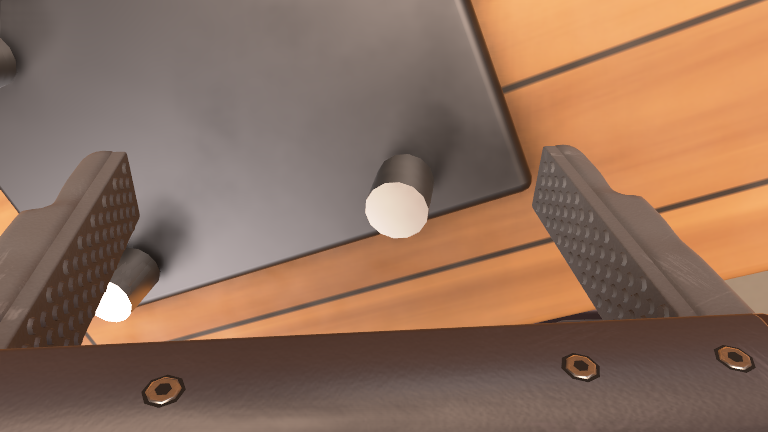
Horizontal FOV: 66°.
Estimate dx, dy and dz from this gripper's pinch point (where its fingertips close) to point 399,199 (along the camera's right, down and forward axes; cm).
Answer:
(1.6, 0.5, 1.9)

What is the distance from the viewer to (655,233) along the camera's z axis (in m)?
0.125

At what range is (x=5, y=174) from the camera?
9.17 inches

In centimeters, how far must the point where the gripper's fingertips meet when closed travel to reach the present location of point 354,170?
4.5

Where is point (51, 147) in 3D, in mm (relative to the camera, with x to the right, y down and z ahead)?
(-126, -26, 223)

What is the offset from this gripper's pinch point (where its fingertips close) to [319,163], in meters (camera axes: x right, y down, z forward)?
(-0.011, -0.009, 0.046)

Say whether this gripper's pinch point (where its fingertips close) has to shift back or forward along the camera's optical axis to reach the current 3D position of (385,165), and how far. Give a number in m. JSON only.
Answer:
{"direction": "forward", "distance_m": 0.033}

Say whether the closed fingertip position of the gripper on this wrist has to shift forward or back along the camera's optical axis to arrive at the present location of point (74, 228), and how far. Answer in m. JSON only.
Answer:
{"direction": "back", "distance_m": 0.043}

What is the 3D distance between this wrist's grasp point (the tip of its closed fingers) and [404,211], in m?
0.029

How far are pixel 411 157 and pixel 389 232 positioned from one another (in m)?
0.027

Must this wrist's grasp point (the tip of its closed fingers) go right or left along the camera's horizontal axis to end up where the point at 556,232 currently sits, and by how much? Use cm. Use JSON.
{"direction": "right", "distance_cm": 5.7}

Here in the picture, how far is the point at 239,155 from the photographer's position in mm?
212

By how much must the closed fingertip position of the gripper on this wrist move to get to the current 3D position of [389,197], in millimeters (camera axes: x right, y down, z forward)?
(13, 4, 19)

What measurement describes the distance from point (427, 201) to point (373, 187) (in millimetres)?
17

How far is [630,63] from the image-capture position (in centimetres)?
18.5

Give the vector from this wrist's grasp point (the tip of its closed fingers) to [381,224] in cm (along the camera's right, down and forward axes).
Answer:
(1.1, 1.3, 2.4)

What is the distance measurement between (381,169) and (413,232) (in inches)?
0.95

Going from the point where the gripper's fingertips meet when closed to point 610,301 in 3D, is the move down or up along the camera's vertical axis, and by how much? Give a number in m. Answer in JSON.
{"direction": "down", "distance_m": 0.028}

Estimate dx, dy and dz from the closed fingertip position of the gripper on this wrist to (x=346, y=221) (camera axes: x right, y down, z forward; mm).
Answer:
(-3, 12, 55)

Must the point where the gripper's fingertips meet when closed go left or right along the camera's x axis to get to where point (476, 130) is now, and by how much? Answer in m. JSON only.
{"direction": "right", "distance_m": 0.042}
